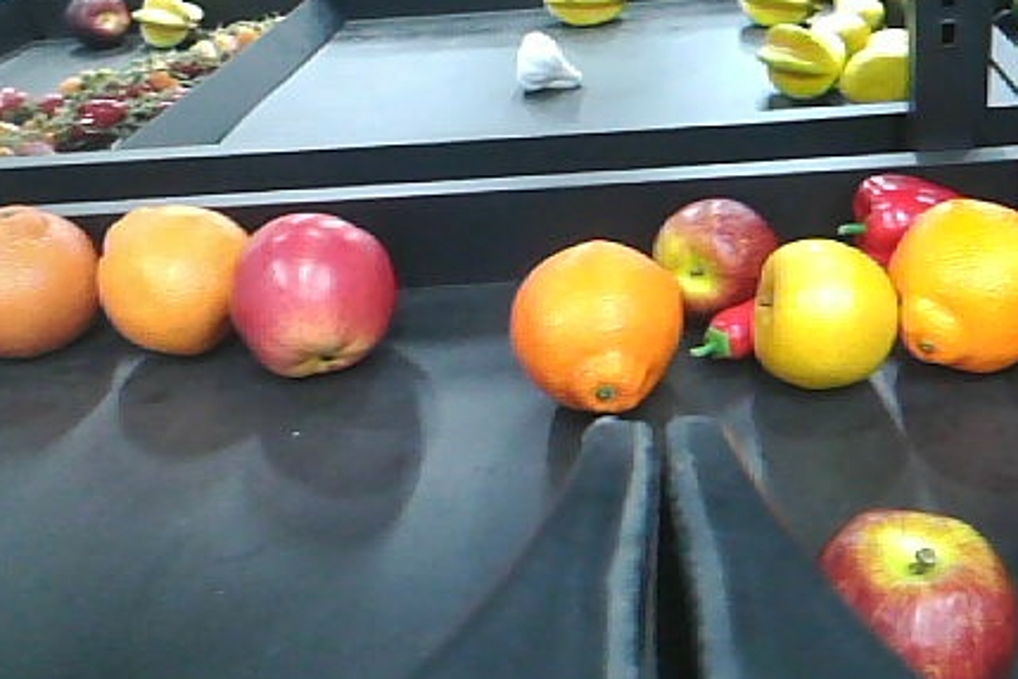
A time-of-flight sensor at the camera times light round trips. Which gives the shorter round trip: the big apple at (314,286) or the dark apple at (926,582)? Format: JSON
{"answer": "the dark apple"}

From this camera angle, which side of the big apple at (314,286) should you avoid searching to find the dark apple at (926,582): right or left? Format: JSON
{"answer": "left"}

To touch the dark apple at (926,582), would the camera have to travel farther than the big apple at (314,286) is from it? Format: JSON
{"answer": "no"}

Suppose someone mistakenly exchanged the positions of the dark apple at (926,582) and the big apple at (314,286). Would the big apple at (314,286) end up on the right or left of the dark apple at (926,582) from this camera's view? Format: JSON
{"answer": "right"}

